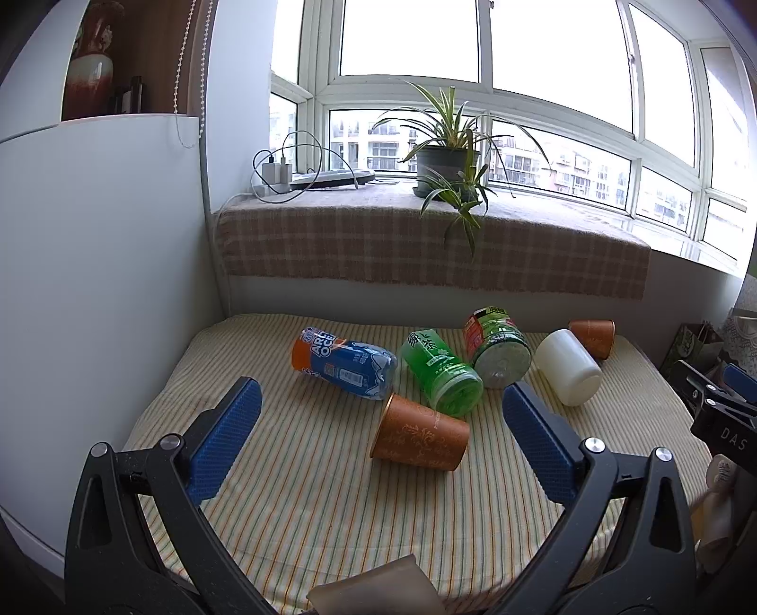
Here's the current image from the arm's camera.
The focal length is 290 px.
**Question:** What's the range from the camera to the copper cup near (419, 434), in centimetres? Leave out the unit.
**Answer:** 24.2

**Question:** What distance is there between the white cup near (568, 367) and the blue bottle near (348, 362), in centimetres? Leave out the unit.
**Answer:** 28.5

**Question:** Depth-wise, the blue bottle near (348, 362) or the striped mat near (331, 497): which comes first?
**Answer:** striped mat

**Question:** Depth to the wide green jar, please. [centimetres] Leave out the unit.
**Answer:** 33.8

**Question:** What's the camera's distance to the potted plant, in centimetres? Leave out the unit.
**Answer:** 53.9

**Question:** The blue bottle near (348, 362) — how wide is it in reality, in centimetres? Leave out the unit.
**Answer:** 5.8

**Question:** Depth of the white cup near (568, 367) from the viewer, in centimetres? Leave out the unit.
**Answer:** 31.7

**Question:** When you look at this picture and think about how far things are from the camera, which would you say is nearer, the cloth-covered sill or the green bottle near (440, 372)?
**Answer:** green bottle

